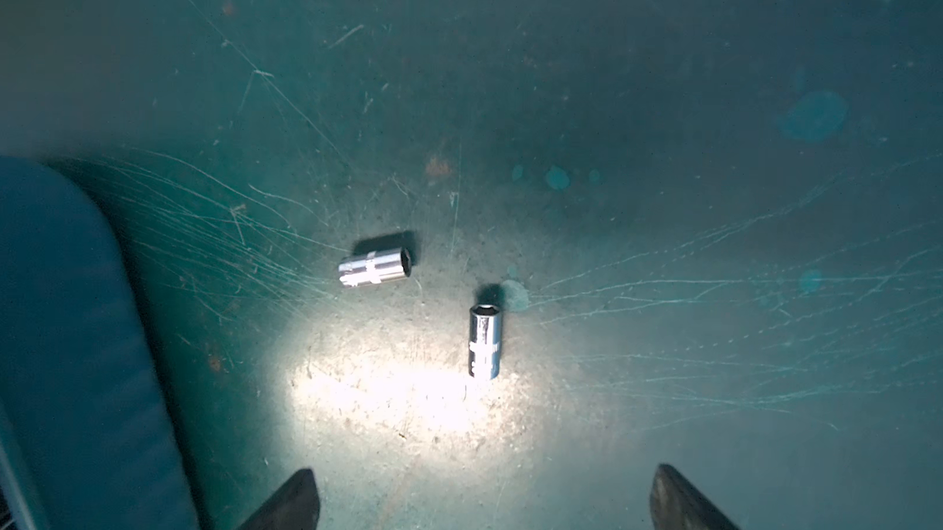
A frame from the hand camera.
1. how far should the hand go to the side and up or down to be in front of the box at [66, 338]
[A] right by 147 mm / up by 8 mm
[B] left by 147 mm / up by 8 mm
B
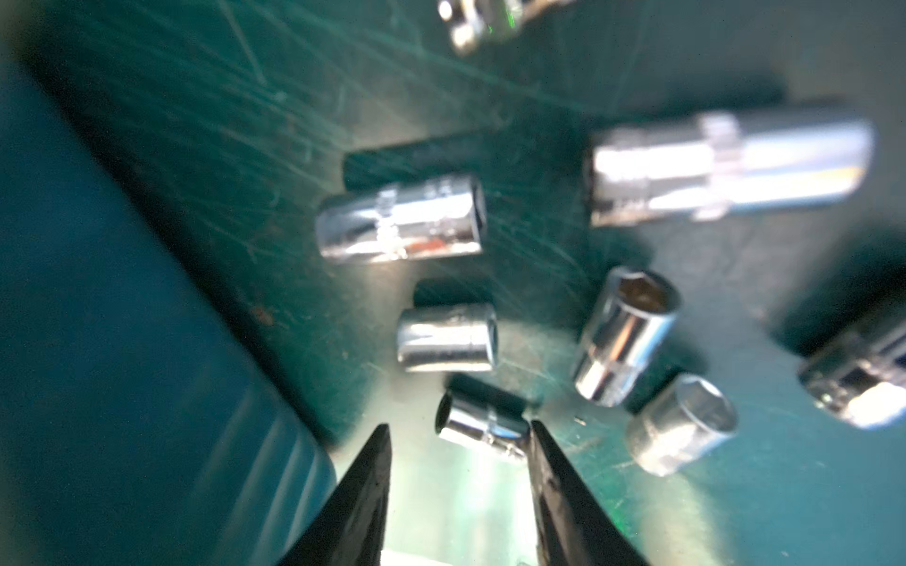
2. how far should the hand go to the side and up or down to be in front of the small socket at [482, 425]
right by 8 mm / up by 15 mm
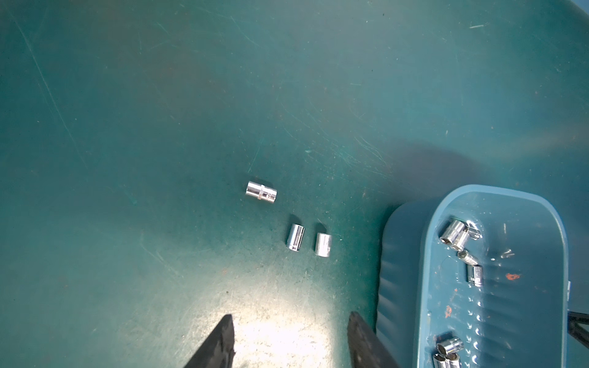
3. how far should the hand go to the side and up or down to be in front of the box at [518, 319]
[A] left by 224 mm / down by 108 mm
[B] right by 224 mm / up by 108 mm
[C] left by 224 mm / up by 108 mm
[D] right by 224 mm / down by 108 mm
D
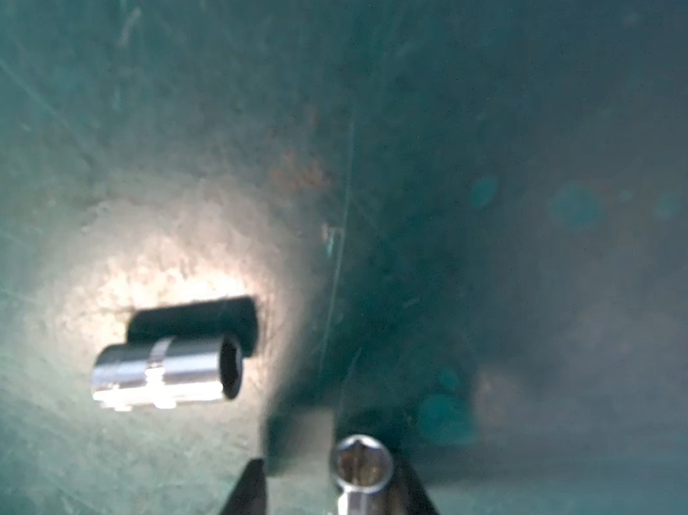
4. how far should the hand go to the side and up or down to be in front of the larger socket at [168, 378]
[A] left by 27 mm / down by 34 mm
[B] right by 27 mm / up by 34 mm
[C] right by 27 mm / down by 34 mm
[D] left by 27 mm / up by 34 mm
D
